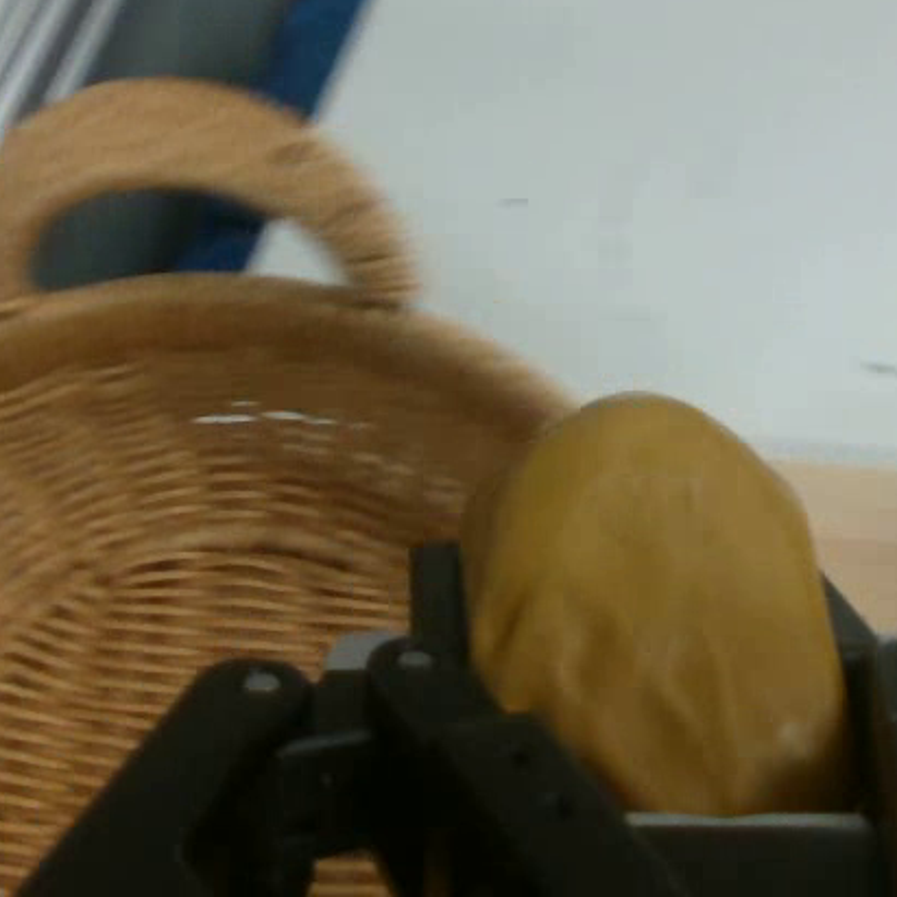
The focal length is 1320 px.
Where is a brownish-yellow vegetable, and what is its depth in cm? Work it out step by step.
Location: (647, 603)
Endpoints: (471, 628), (821, 592)
Span in pixels = √((821 − 471)² + (628 − 592)²) = 352 px
True span ≈ 3.8 cm
Depth = focal length × true span / span in pixels = 1320 × 3.8 / 352 = 14.2 cm
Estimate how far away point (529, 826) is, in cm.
10.0
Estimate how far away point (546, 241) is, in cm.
39.5
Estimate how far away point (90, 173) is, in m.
0.27
